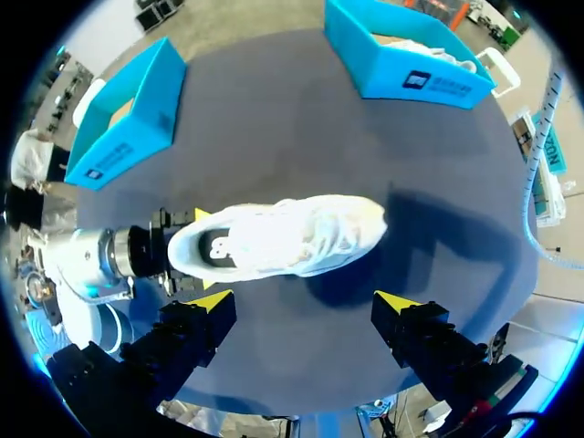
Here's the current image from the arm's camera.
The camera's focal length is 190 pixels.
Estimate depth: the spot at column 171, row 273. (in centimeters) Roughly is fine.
24
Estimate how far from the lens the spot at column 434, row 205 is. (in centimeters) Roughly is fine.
30
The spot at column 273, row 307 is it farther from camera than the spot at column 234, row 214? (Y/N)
Y.
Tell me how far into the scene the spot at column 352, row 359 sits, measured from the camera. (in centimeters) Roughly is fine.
28
